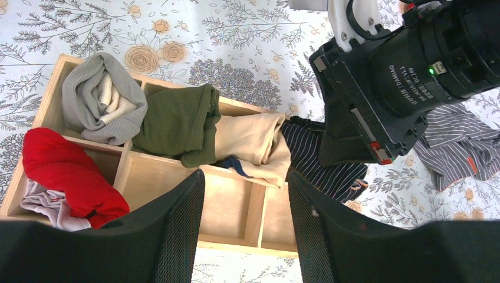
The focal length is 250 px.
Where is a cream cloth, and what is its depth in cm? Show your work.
Position in the image: (250, 141)
Endpoints: (252, 115), (252, 181)
Size in pixels = 181 - 115 = 66 px
Real size ~ 7.0 cm
Distance from the camera = focal length * real size / size in pixels = 250 * 7.0 / 66 = 26.5 cm
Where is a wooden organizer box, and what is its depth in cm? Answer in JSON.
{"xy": [247, 225], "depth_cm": 31.0}
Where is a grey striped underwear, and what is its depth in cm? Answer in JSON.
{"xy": [457, 147], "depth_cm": 42.6}
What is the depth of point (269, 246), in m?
0.29
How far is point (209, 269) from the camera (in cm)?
29.5
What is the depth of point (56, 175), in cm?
20.1
